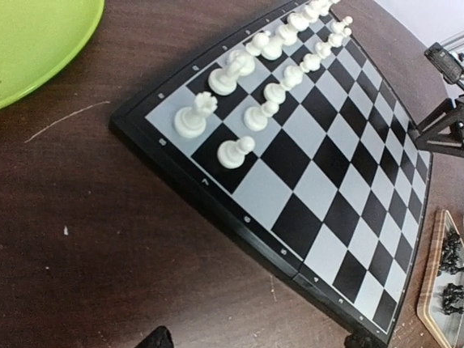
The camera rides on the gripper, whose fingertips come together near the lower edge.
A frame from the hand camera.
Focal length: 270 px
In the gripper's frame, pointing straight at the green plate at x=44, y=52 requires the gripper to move up.
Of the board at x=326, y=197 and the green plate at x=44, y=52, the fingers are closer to the board.
